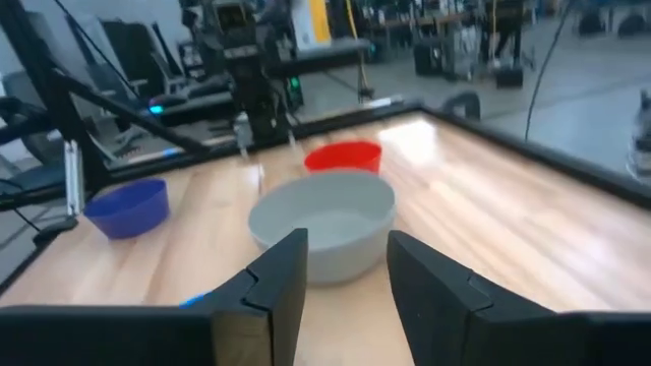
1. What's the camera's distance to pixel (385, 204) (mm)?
361 mm
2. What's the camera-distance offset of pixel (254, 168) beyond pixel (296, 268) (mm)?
548 mm
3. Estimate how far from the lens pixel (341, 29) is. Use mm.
1229 mm
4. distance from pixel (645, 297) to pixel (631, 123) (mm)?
3002 mm
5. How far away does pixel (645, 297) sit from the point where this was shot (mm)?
252 mm
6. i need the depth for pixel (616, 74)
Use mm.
3422 mm
